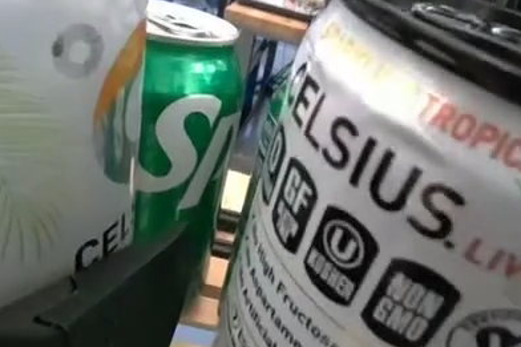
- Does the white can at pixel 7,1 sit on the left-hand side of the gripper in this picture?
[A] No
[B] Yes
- B
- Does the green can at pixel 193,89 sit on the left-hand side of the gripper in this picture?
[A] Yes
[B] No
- A
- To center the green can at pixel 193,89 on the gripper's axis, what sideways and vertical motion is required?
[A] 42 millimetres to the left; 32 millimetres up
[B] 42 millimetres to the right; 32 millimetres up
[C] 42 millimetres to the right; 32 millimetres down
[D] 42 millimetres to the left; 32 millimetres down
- A
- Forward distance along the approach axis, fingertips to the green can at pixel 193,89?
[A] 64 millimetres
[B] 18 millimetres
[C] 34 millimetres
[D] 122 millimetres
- C
